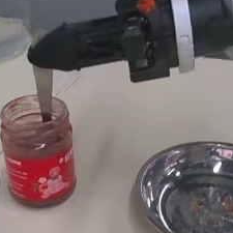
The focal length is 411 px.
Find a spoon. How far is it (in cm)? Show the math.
Pixel: (45, 95)
Edges: (43, 68), (43, 117)
Apparent size = 117 - 68 = 49 px
Real size ≈ 3.6 cm
Distance from the camera = focal length × real size / apparent size = 411 × 3.6 / 49 = 30.2 cm
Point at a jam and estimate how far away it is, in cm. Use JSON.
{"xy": [40, 171], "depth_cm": 31.0}
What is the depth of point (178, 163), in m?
0.356
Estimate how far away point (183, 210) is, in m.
0.327
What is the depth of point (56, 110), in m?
0.310
